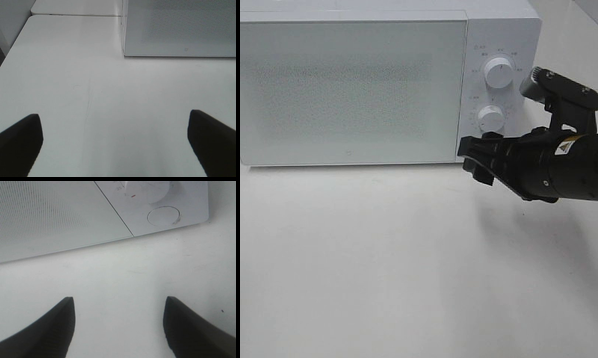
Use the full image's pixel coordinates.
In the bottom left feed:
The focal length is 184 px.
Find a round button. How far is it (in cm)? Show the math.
Location: (163, 216)
Edge pixels: (147, 217), (179, 215)
Span in pixels = sqrt((179 - 147)**2 + (217 - 215)**2) = 32 px
Physical span ~ 3.6 cm
Depth = focal length * physical span / span in pixels = 184 * 3.6 / 32 = 20.7 cm
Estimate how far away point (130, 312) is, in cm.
23.0
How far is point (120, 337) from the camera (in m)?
0.223
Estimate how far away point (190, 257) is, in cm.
22.7
